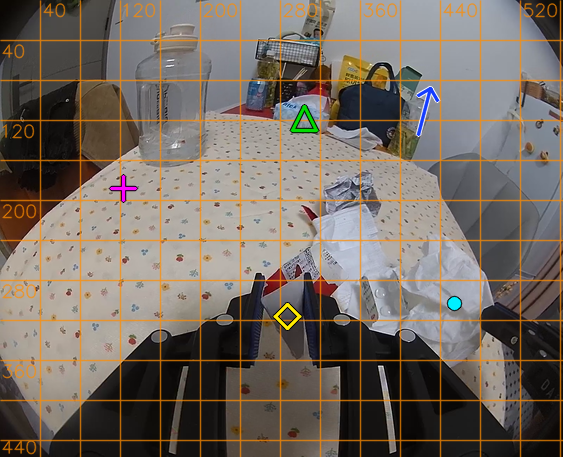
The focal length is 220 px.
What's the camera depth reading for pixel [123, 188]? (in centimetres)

23.9 cm.

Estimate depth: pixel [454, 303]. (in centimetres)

11.9 cm.

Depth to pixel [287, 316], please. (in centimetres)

10.5 cm.

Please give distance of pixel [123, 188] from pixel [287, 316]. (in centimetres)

27.7 cm.

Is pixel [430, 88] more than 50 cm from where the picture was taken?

Yes.

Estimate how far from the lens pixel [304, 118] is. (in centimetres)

51.4 cm.

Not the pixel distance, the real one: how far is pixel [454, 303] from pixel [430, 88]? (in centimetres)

107.9 cm.

